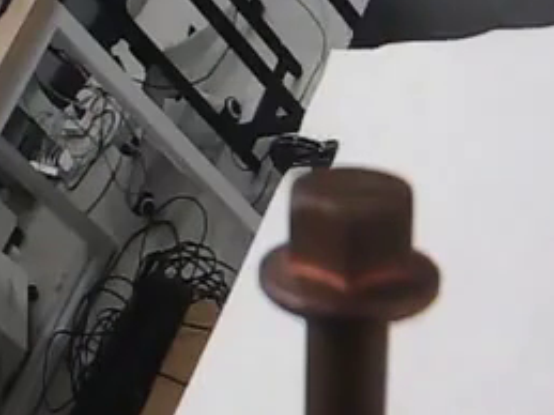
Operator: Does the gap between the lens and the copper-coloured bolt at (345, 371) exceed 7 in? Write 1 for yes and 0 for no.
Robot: 0
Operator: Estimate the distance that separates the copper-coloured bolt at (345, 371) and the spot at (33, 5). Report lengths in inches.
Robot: 48.9
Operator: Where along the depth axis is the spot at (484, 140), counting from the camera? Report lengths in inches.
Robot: 22.4
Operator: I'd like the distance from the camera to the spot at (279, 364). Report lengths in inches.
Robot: 23.6
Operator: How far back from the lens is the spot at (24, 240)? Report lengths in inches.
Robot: 67.4
